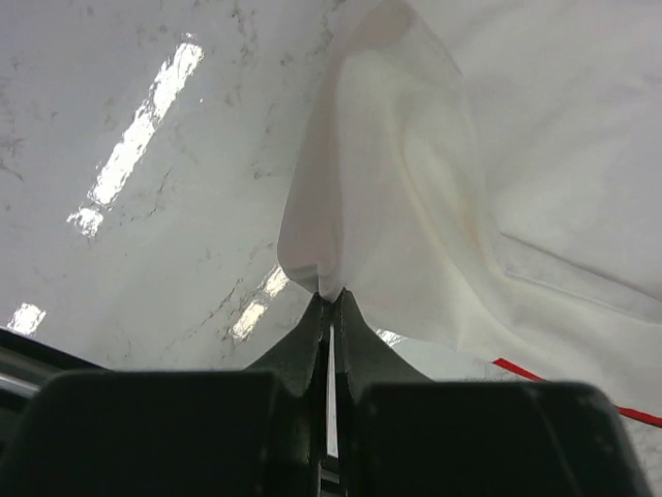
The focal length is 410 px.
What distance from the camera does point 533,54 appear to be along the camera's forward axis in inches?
8.80

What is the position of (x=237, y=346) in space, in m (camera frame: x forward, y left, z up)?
(0.258, 0.063, -0.061)

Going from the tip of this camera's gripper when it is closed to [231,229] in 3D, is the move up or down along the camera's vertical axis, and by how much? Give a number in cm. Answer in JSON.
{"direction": "up", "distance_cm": 3.0}

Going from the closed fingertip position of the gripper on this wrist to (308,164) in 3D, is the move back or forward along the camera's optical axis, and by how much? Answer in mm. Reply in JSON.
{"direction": "forward", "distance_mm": 73}

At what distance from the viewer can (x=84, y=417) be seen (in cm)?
3.2

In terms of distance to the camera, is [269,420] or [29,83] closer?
[269,420]

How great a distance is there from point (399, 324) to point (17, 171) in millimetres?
228

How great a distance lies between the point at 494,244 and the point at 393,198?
0.267ft

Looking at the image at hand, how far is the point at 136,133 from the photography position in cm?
19.8

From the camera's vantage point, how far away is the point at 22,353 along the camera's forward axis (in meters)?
0.230

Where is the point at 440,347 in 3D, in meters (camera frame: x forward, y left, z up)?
(0.292, -0.074, -0.070)

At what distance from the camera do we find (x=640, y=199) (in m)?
0.273

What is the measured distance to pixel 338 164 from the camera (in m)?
0.225

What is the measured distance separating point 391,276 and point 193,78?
6.06 inches

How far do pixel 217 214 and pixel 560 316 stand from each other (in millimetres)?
257

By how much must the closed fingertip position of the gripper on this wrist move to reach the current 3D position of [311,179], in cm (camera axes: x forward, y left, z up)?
(7.4, 1.2, 5.7)

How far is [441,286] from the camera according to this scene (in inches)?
10.44

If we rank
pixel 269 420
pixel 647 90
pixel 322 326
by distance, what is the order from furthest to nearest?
pixel 647 90, pixel 322 326, pixel 269 420

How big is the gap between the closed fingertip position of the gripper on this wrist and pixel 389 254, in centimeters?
10.3

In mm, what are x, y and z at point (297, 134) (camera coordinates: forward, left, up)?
(215, 21, 61)

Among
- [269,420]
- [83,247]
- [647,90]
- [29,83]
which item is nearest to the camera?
[269,420]

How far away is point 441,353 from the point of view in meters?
0.295

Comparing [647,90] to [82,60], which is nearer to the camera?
[82,60]

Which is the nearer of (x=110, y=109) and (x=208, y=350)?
(x=110, y=109)

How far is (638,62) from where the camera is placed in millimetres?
236

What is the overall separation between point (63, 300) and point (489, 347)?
0.280 m

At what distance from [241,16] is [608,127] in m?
0.224
